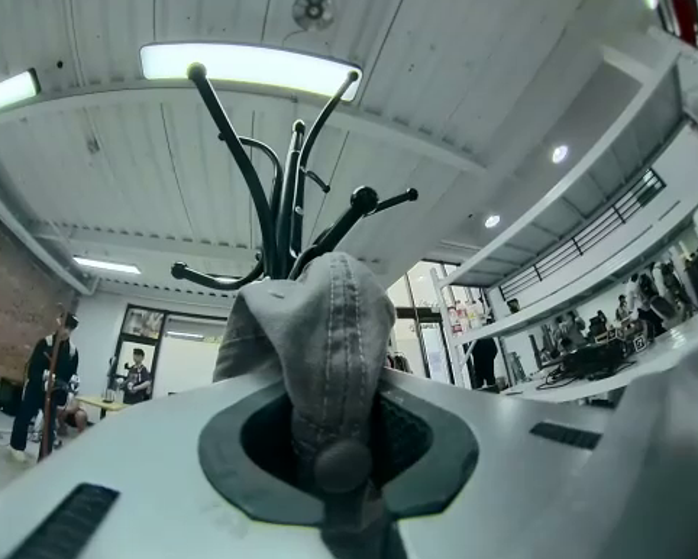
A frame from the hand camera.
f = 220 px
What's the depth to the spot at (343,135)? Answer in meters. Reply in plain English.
The spot at (343,135) sits about 1.44 m away.
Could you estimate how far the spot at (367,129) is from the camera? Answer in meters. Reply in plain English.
Around 1.23 m.
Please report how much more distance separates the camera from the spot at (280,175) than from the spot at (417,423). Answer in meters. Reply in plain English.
0.23 m, approximately.
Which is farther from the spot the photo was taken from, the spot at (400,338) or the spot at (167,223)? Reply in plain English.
The spot at (400,338) is further away.
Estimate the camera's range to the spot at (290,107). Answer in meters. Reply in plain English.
I'd say 1.02 m.
